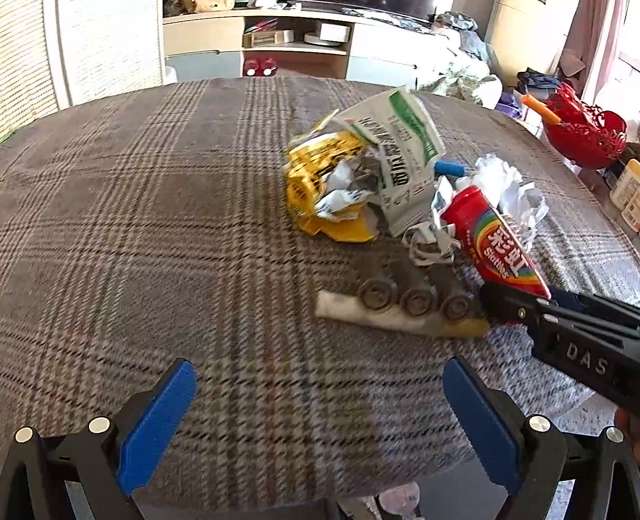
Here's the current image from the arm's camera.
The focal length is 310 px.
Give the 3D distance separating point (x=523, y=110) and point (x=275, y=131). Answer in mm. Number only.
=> 1677
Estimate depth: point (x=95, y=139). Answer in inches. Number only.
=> 10.9
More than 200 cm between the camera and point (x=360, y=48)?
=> No.
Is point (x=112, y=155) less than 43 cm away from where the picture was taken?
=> Yes.
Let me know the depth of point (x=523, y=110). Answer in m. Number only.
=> 1.286
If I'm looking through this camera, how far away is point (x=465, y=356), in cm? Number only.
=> 15.5
